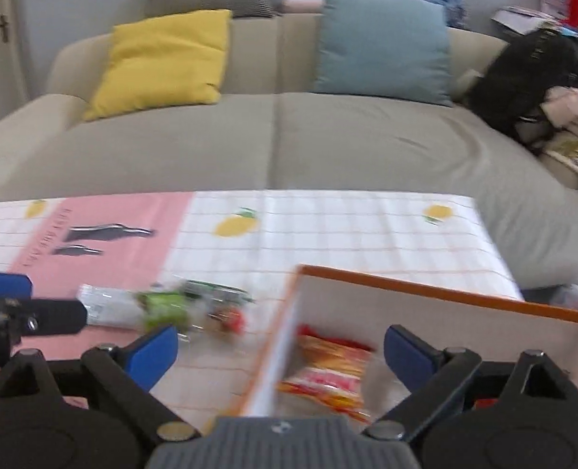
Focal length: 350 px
Q1. What is the depth separation between the point at (440,339) and the point at (516,51), the farther of the two? No need to be exact. Say it as you would aloud.
A1. Five hundred eleven millimetres.

Q2. Could you check which is nearer to the camera, the point at (156,347) or the point at (41,51)?
A2. The point at (156,347).

Q3. The point at (454,159) closer than the point at (107,49)? Yes or no?
A3. Yes.

Q4. Please give distance of the point at (454,159) from the point at (156,347). No need to be exact. Say it as you would aloud.
A4. Seven hundred fifty-three millimetres.

Q5. I want to know how far the point at (100,191) is from the camera. No need to be exact. Say it as you would aloud.
A5. Six hundred fifty-three millimetres.

